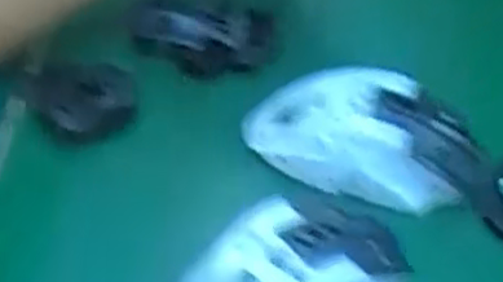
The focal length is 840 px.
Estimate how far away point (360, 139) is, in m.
0.407
